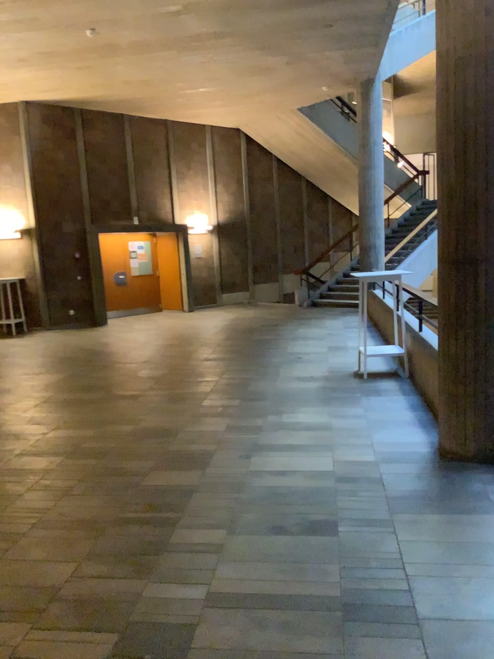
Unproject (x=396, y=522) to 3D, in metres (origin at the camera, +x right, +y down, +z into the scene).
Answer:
(0.82, 1.09, 3.00)

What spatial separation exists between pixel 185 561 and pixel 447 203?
8.97ft

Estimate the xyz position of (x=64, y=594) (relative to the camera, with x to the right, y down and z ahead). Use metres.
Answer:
(-0.83, 1.25, 2.52)

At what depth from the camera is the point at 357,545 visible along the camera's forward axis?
9.14 ft

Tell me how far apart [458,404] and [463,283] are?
818 millimetres

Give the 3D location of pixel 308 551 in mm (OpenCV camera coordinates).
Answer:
(316, 1149, 2766)

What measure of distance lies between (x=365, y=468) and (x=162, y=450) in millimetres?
1558

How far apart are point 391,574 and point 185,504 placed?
131 centimetres

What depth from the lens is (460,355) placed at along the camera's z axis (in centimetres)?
368

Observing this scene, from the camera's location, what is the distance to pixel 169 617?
233cm

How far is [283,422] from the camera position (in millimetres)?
4805

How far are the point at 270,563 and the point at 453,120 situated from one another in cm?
288

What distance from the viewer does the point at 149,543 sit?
2918 millimetres

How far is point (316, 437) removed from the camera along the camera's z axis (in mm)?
4387

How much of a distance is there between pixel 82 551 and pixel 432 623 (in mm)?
1736

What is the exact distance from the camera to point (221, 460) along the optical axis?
402 cm

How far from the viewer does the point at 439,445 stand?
3.90 m

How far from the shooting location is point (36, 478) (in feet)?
12.6
